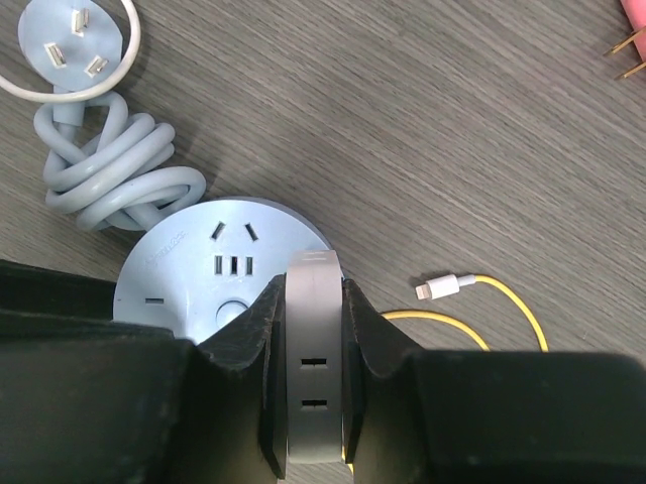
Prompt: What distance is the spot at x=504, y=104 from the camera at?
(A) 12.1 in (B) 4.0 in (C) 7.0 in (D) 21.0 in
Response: C

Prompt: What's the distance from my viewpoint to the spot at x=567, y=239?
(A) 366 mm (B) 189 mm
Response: B

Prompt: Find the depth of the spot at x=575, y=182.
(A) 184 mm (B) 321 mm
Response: A

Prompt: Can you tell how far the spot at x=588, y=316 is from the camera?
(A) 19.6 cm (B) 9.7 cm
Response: A

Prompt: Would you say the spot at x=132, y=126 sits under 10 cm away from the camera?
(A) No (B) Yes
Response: A

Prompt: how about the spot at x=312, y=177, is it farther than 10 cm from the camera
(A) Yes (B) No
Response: A

